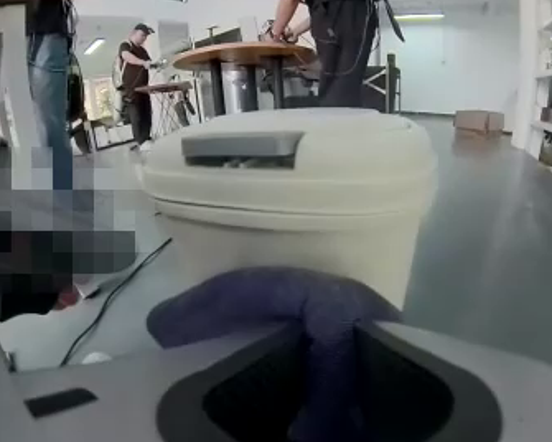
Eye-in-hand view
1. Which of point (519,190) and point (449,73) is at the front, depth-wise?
Point (519,190).
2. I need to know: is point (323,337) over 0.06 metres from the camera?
Yes.
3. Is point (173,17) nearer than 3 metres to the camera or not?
No.
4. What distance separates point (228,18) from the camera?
3.69 metres.
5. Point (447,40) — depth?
3.53 metres.
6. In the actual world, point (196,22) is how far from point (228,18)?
0.97 metres.
